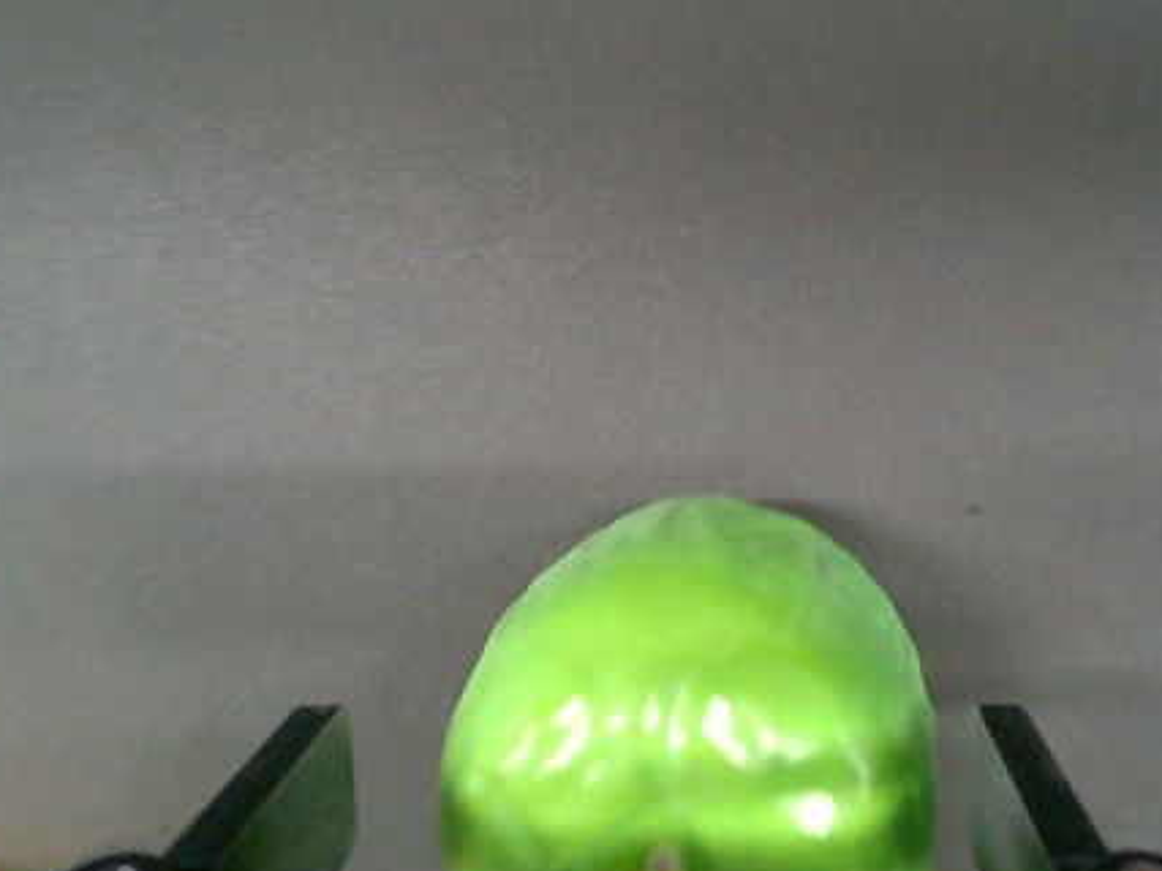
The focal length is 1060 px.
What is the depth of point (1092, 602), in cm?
18.2
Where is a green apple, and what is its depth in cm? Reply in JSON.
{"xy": [687, 763], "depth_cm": 12.3}
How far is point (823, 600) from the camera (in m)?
0.14
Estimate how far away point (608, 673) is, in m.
0.13
